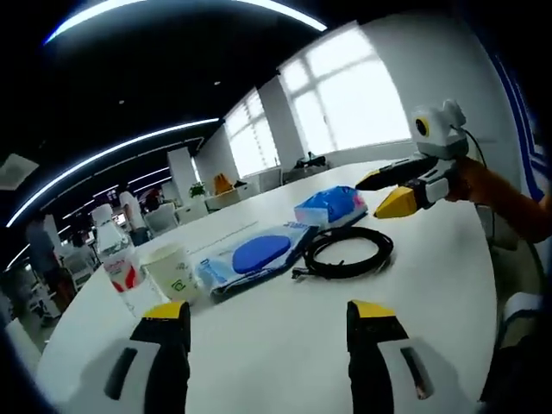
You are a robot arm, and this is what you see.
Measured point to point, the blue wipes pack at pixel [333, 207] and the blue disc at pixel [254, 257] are 17 cm apart.
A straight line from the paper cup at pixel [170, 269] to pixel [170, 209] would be 273 cm long.
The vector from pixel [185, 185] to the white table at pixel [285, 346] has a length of 590 cm.
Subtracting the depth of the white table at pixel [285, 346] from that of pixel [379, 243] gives 10 cm.
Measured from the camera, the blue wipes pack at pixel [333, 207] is 33 cm away.
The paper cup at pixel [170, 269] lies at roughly 21 cm from the camera.
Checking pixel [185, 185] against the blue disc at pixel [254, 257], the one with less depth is the blue disc at pixel [254, 257].
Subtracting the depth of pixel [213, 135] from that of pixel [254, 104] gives -175 cm.
